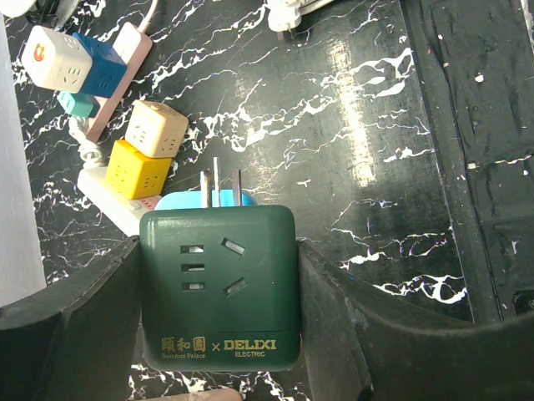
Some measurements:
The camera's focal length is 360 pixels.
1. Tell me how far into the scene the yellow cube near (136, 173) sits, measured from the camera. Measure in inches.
Roughly 18.4 inches
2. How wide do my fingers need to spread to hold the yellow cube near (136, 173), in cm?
Roughly 7.7 centimetres
